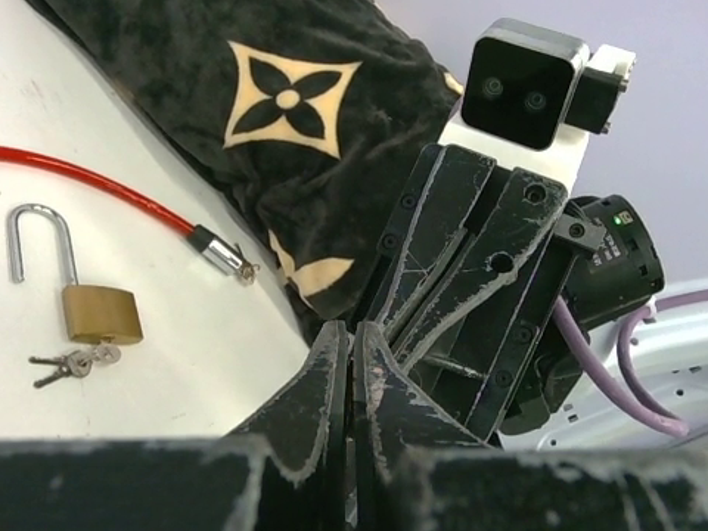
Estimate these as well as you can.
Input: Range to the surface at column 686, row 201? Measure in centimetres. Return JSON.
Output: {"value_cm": 68.8}
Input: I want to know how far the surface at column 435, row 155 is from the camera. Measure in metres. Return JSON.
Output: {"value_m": 0.225}
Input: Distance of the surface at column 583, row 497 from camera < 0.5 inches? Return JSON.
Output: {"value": false}
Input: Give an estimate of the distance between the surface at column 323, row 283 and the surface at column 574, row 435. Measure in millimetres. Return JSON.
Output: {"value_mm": 286}
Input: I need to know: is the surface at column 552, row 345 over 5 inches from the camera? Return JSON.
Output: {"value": true}
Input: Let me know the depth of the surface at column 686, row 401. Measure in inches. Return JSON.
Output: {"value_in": 17.3}
